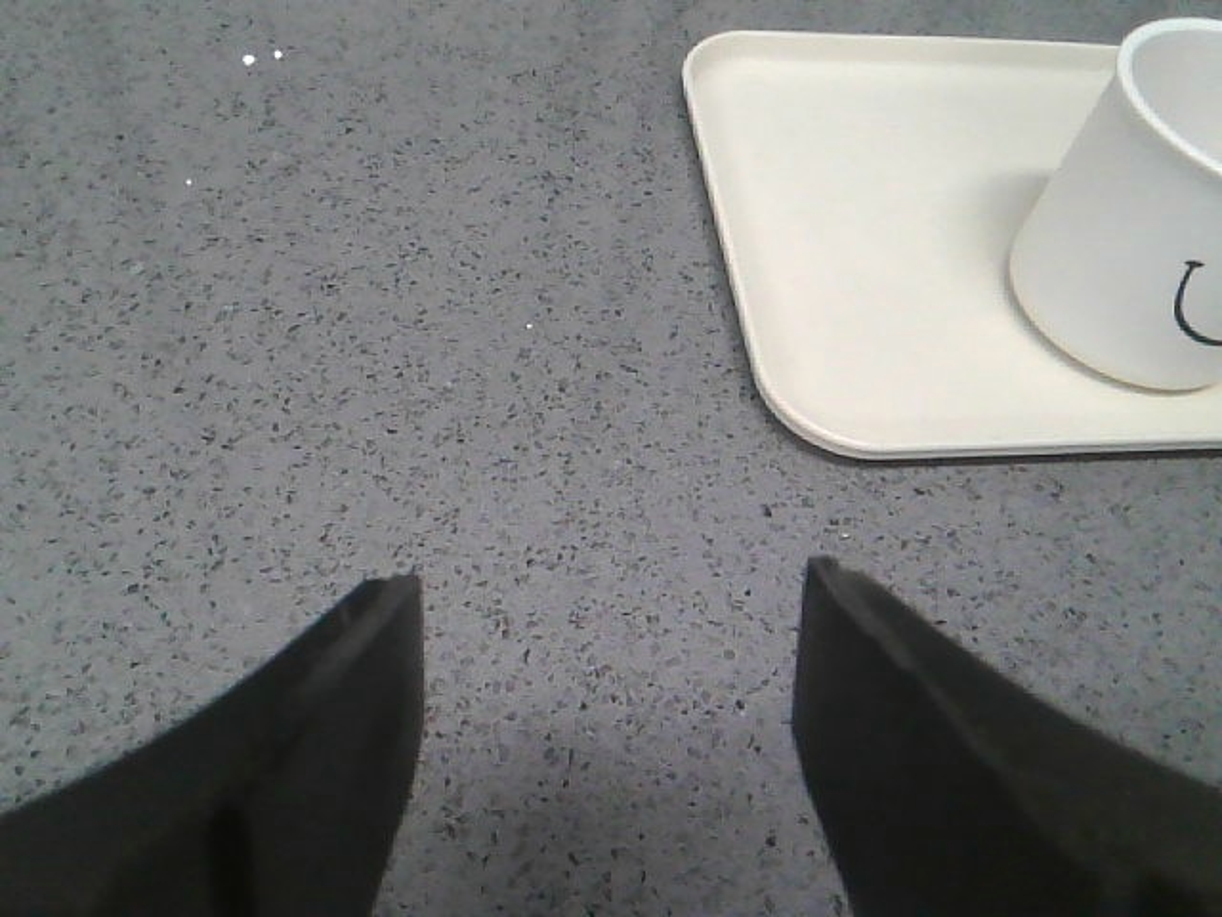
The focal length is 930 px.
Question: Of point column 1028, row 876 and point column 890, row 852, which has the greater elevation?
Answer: point column 1028, row 876

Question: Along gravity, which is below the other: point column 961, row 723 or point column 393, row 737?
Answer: point column 393, row 737

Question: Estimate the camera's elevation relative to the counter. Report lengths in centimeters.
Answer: 23.7

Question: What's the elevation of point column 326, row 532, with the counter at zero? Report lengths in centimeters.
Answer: 0.0

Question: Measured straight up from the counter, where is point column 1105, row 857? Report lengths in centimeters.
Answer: 17.4

